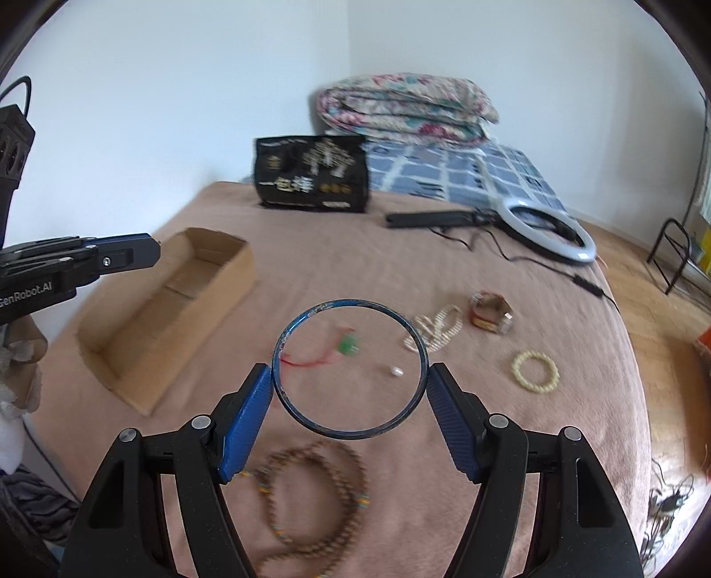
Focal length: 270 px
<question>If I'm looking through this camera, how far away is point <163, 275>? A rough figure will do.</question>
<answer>372 millimetres</answer>
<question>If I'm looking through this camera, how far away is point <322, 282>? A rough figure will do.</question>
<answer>371 millimetres</answer>
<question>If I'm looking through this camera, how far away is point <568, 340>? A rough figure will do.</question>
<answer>274 millimetres</answer>
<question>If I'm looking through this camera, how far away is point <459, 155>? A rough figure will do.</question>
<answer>902 millimetres</answer>
